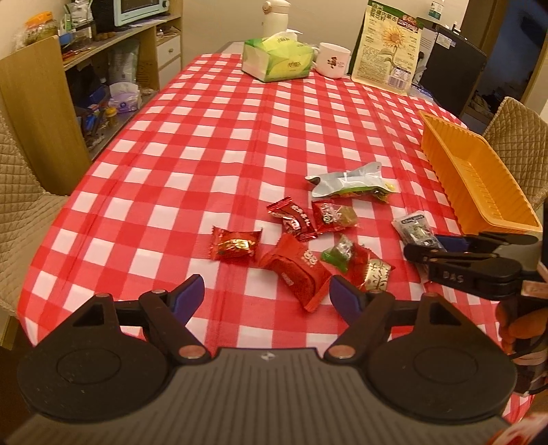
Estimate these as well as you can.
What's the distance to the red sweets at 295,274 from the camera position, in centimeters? 21
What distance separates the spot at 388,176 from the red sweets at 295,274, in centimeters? 23
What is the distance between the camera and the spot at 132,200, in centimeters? 26
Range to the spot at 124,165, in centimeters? 30
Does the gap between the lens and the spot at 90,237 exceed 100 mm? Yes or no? Yes
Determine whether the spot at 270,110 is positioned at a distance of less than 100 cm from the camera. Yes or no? Yes
